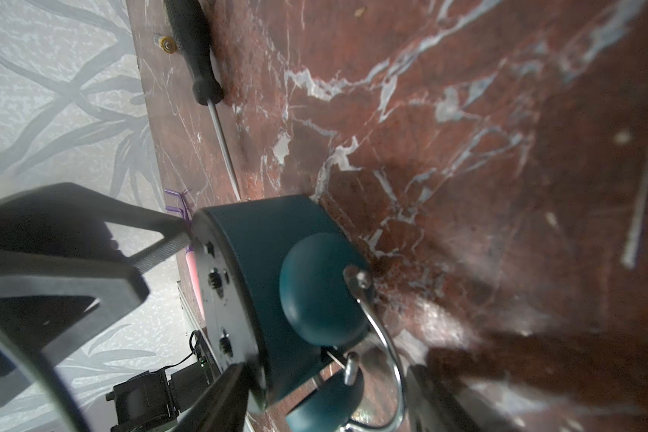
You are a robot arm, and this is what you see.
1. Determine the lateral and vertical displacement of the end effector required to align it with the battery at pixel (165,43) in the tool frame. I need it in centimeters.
Move the gripper 17.3cm to the left and 13.1cm up.
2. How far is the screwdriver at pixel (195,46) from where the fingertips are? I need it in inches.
That's about 8.6in.
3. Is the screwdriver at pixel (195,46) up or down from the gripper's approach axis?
It's up.
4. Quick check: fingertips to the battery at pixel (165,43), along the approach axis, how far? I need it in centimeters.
Around 26.1cm forward.
